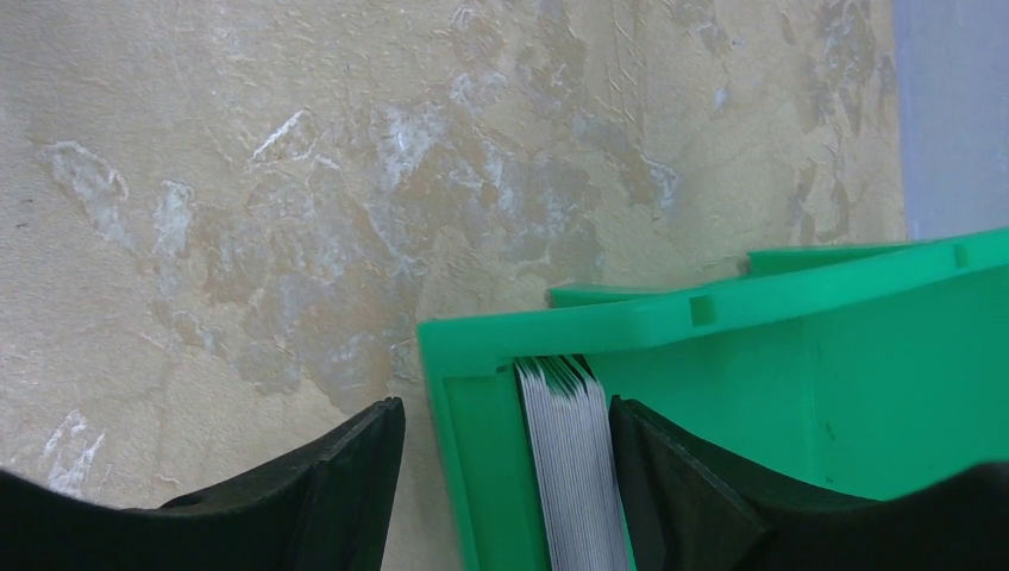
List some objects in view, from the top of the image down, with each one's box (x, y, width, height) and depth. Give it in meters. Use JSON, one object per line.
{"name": "green plastic bin", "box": [419, 230, 590, 341], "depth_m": 0.200}
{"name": "white paper stack", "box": [516, 357, 113, 214], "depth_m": 0.128}

